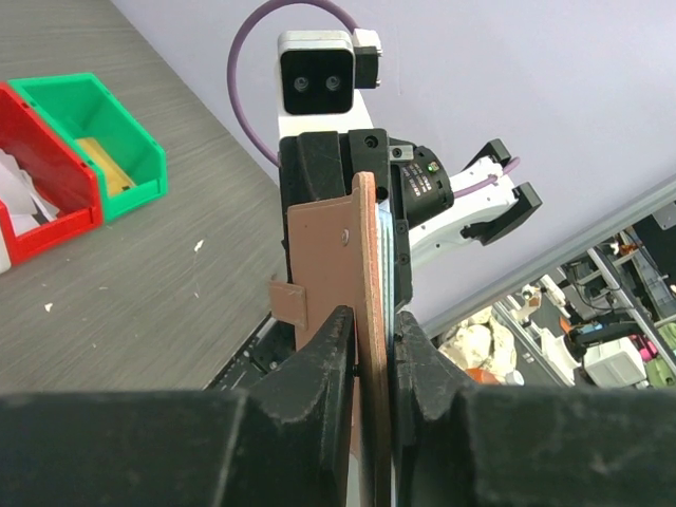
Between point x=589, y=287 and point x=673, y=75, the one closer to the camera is point x=673, y=75.
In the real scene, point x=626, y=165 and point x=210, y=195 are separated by 72 centimetres, point to point.
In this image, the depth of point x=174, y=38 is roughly 92 centimetres.
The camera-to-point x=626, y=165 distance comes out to 75 centimetres.
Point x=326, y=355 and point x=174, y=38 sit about 99 centimetres from each other.
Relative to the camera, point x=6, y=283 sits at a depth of 51 centimetres.
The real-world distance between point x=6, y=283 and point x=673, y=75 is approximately 94 centimetres.
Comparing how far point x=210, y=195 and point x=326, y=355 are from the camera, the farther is point x=210, y=195.
